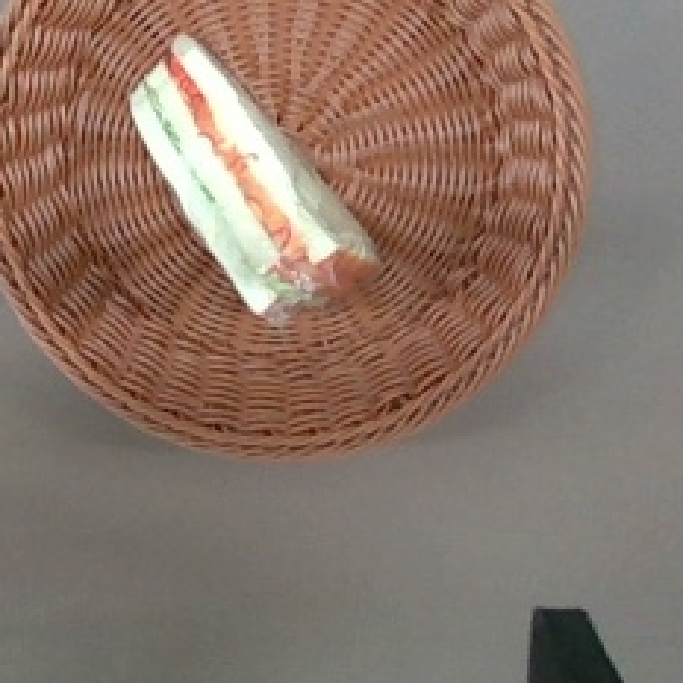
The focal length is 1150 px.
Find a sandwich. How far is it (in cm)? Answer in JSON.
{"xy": [251, 178], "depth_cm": 49.7}
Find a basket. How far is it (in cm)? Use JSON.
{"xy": [45, 216], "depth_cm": 57.6}
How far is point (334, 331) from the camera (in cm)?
59.9
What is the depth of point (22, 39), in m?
0.531
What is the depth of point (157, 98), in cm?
53.5
